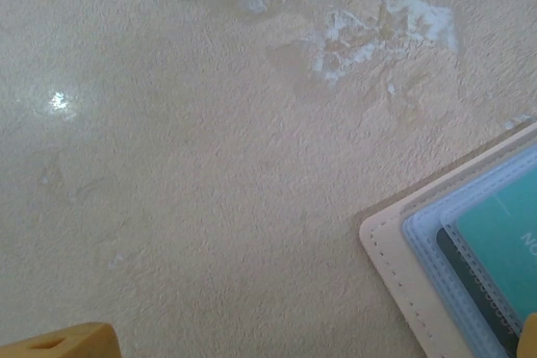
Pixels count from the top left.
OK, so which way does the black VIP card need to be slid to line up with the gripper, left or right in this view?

Left.

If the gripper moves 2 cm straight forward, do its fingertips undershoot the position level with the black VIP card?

No.

